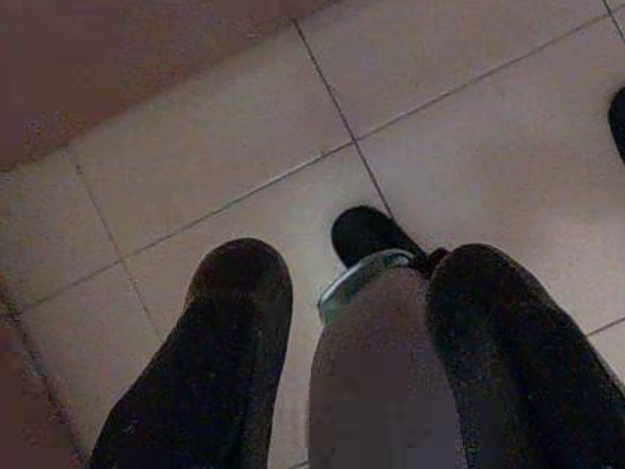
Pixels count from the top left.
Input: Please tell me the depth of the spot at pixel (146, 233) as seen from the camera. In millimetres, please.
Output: 635 millimetres
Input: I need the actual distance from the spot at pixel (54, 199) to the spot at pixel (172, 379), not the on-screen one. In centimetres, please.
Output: 63.2 centimetres
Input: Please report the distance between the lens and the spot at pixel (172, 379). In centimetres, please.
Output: 6.6 centimetres
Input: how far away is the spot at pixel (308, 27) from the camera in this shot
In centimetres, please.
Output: 60.2 centimetres
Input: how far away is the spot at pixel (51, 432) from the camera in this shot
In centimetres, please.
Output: 61.7 centimetres
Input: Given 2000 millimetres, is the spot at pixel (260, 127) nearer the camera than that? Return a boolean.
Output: true
